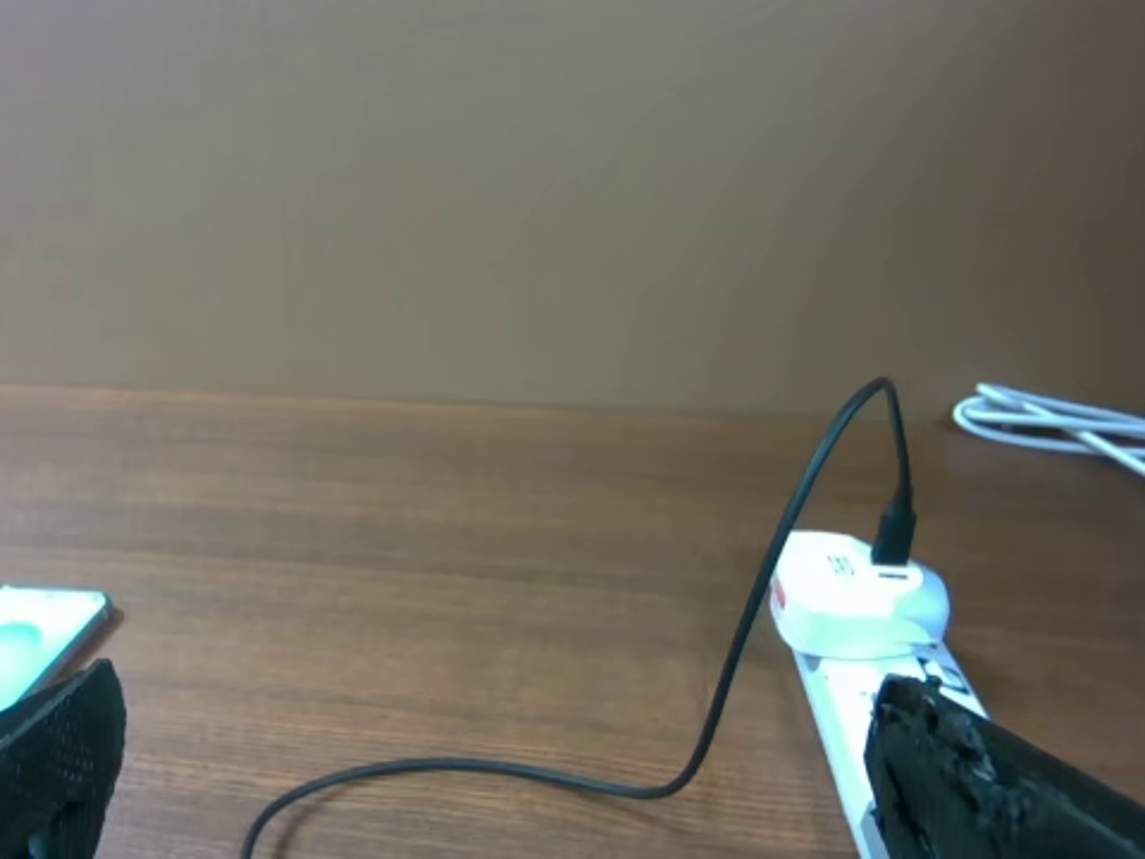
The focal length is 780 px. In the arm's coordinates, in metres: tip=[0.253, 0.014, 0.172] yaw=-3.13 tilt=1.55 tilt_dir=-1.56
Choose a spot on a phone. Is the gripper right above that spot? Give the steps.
Phone: pixel (32, 623)
Going straight down, the gripper lands: below the image
Error right in the image ~ -0.227 m
Error up in the image ~ 0.227 m
Image right, in the arm's axes = (cos(yaw), sin(yaw)) = (cos(-3.13), sin(-3.13)) = (-1.000, -0.012)
Image up, in the arm's axes = (-sin(yaw), cos(yaw)) = (0.012, -1.000)
Move = error right * image right + error up * image up = -0.227 * (-1.000, -0.012) + 0.227 * (0.012, -1.000) = (0.230, -0.224) m
Target = tip + move = (0.253, 0.014) + (0.230, -0.224) = (0.483, -0.210) m
Length of the move = sqrt(0.230**2 + (-0.224)**2) = 0.321 m
Lined up (within 0.02 m)? 0.321 >= 0.02, so no
